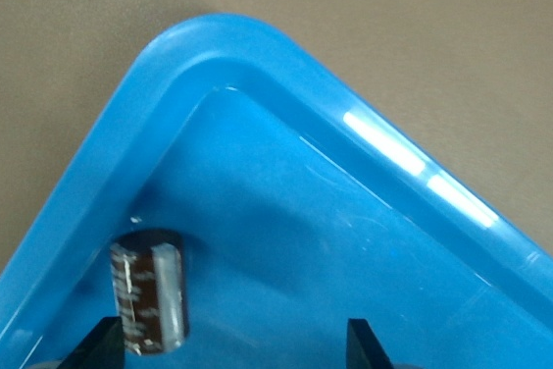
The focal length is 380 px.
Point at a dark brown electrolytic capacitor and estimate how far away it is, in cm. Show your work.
Position in the image: (148, 292)
Opposite edges: (144, 229), (153, 354)
Span in the image = sqrt((153 - 144)^2 + (354 - 229)^2) = 125 px
True span: about 5.0 cm
Depth = focal length * true span / span in the image = 380 * 5.0 / 125 = 15.2 cm
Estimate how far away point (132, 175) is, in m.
0.15
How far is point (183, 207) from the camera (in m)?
0.17
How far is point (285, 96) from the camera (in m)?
0.14
